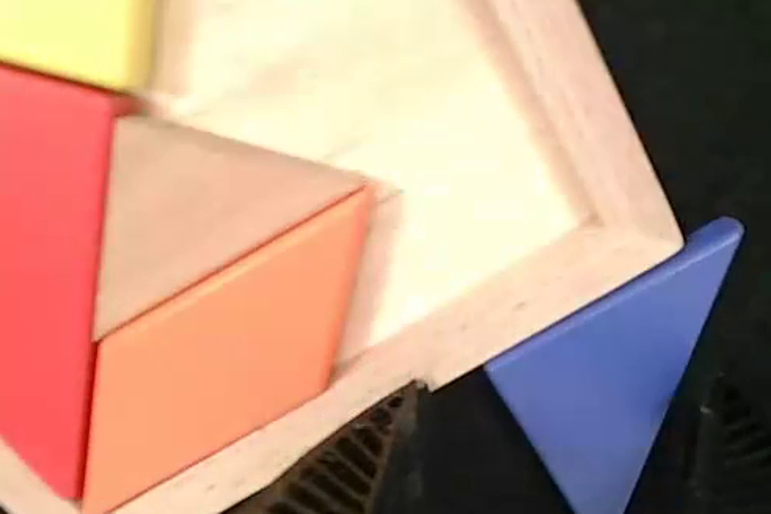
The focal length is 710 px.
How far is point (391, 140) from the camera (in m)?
0.113
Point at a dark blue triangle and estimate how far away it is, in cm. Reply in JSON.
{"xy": [610, 368], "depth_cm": 12.5}
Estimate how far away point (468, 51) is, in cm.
10.9
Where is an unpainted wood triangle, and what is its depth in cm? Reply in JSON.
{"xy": [201, 211], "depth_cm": 11.2}
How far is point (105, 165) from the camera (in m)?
0.108
